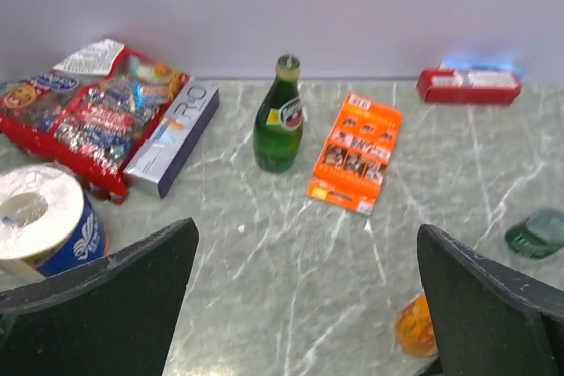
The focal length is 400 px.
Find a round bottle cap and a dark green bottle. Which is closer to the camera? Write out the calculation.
Round bottle cap: pixel (287, 67), depth ~ 43.9 cm
Dark green bottle: pixel (278, 127), depth ~ 49.9 cm
Depths: 43.9 < 49.9
Closer to the camera: round bottle cap
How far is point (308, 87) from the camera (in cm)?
68.8
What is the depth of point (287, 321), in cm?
47.8
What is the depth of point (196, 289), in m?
0.479
